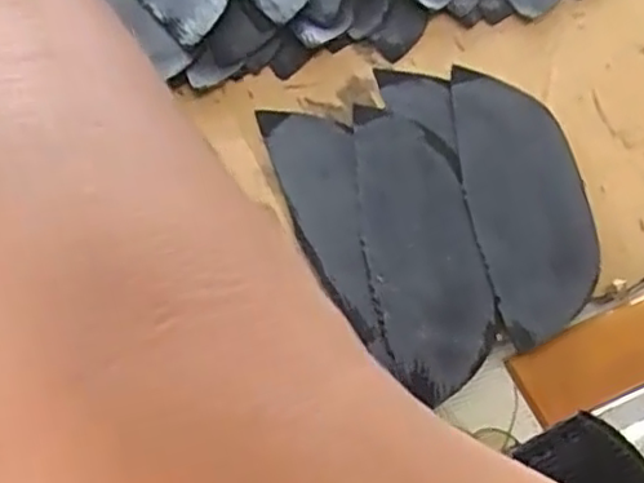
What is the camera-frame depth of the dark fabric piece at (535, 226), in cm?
30.4
